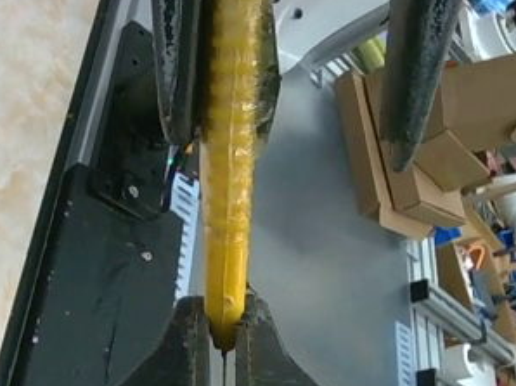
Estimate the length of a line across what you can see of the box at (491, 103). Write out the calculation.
Actual size ≈ 10.6 cm
Edge pixels: (488, 62), (495, 146)
Size in pixels = √((495 - 488)² + (146 - 62)²) = 84 px
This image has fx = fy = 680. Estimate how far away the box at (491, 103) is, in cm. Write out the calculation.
Distance from the camera = focal length × actual size / size in pixels = 680 × 10.6 / 84 = 85.8 cm
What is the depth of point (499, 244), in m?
3.228
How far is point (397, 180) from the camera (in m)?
0.853
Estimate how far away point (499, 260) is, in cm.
308.5
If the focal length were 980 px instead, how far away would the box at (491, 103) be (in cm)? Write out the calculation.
Distance from the camera = focal length × actual size / size in pixels = 980 × 10.6 / 84 = 123.7 cm
